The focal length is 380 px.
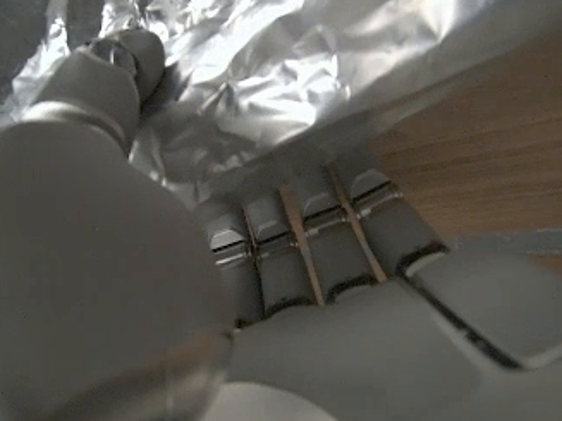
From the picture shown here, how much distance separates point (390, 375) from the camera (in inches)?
2.27

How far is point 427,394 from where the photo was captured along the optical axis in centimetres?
5.5

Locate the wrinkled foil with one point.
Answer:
(213, 12)

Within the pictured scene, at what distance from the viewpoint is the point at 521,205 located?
0.725 feet

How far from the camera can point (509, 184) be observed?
215 mm

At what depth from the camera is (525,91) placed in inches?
7.25

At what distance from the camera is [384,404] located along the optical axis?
5.4 cm

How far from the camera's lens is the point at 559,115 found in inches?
7.37
